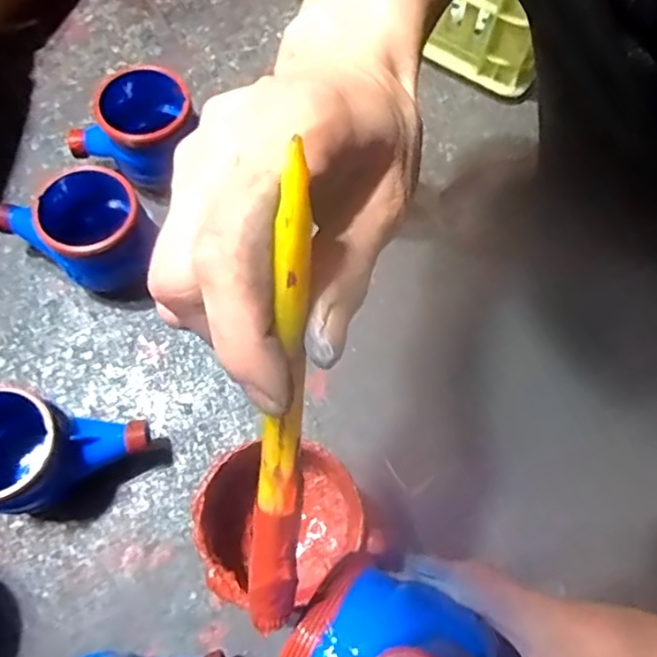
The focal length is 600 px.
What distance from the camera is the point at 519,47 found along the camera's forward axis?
57.5cm

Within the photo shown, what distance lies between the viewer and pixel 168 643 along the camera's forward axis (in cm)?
43.7

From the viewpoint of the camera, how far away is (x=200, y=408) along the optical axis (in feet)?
1.634

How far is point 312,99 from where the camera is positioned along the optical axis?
0.168 metres

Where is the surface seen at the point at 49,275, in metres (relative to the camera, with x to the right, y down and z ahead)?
(-0.245, -0.047, 0.533)

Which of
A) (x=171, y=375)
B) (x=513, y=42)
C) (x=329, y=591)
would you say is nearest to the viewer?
(x=329, y=591)

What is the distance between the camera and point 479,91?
0.624 m

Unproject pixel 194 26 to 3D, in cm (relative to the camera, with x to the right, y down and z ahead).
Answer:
(-14.0, -31.6, 63.5)

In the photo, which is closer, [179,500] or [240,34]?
[179,500]

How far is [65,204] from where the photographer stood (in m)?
0.505

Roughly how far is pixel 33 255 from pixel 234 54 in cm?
28.8

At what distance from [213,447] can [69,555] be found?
131 millimetres

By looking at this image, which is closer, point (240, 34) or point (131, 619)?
point (131, 619)

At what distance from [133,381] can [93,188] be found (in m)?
0.163

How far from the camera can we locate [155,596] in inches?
17.63

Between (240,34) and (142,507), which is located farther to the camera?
(240,34)

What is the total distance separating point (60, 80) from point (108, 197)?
180 mm

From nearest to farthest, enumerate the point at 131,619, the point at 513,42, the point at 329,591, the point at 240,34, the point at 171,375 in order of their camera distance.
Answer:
1. the point at 329,591
2. the point at 131,619
3. the point at 171,375
4. the point at 513,42
5. the point at 240,34

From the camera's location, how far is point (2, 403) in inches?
16.55

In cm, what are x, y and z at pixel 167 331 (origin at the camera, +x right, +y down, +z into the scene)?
(-13.8, 0.2, 51.9)

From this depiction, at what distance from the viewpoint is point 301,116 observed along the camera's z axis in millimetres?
165

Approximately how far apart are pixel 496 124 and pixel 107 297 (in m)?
0.414

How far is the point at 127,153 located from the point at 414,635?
0.439 m
